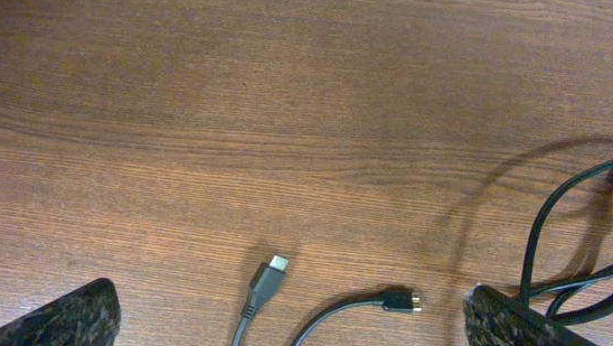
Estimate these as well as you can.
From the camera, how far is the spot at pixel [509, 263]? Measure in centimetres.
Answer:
28.1 cm
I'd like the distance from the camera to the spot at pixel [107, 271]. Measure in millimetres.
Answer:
275 mm
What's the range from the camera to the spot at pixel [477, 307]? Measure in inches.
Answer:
3.7 in
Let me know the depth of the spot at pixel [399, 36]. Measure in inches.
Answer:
12.8 in
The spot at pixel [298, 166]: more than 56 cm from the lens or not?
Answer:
no
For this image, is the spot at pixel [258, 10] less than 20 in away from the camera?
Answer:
yes
